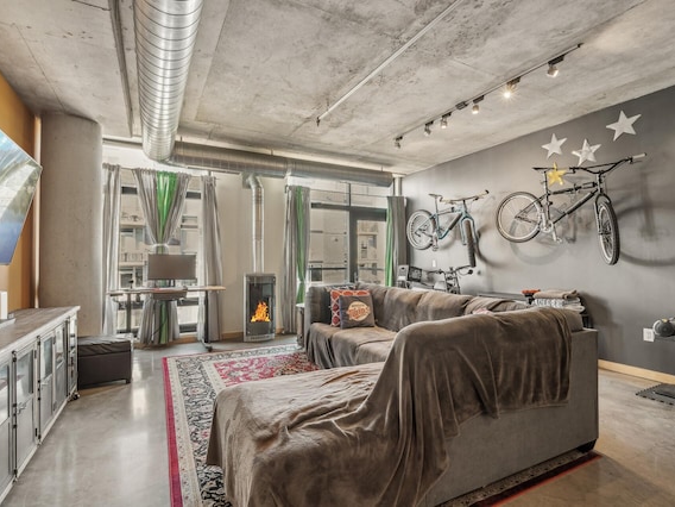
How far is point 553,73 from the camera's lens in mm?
3155

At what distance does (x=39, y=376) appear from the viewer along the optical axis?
2.41m

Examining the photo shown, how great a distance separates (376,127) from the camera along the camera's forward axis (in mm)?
4879

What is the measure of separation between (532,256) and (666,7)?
3.07 metres

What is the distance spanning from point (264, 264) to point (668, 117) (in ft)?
18.5

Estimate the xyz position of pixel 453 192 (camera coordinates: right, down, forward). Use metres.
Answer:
(2.05, -1.08, 6.32)

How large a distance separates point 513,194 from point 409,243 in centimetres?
259

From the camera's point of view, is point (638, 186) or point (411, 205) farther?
point (411, 205)

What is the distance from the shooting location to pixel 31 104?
3.54m

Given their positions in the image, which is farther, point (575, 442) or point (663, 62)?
point (663, 62)

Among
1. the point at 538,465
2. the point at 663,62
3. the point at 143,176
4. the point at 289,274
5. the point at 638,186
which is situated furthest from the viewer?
the point at 289,274

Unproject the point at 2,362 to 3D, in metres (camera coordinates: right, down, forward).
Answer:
(-1.72, 0.56, 1.86)

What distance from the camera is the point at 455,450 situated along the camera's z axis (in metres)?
1.77

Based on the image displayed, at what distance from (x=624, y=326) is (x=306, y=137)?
15.2 ft

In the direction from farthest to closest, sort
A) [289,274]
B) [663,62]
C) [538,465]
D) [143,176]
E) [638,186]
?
1. [289,274]
2. [143,176]
3. [638,186]
4. [663,62]
5. [538,465]

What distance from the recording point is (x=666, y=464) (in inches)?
85.9

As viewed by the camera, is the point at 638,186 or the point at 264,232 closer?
the point at 638,186

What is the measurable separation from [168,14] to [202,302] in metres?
4.26

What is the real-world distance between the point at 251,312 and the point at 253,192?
1.97 m

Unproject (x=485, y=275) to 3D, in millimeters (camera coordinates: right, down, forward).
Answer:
(2370, 352, 5723)

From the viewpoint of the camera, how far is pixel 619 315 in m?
4.08

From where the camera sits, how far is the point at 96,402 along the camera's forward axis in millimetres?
3186

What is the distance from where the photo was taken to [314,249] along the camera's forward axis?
6851 mm
